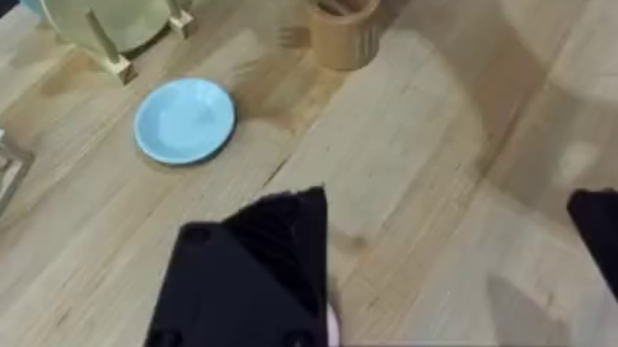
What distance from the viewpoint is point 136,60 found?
0.470 metres

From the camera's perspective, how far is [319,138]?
420 mm

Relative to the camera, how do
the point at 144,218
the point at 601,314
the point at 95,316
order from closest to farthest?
the point at 601,314, the point at 95,316, the point at 144,218

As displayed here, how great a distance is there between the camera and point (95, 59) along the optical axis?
0.455 metres

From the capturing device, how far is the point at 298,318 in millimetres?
131

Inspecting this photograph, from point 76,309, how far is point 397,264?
221 millimetres

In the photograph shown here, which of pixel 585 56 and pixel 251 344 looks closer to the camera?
pixel 251 344

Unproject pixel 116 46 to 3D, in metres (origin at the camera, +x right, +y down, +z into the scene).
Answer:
(-0.161, -0.107, 0.452)

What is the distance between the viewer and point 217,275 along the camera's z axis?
141 mm

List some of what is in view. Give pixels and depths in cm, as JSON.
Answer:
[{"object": "plate rack", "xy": [120, 68], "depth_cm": 44.6}, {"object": "tan cup", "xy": [344, 18], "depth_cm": 40.9}, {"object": "blue plate", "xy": [185, 122], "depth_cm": 43.2}]

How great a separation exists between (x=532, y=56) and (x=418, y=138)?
0.129 metres

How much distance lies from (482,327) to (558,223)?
95 millimetres

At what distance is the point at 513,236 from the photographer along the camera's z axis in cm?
37.1

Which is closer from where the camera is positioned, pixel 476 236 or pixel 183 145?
pixel 476 236

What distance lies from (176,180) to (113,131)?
0.245 ft

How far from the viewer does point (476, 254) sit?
0.367 meters

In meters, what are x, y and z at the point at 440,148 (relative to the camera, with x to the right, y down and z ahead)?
(0.101, -0.019, 0.408)

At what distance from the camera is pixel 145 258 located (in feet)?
1.261
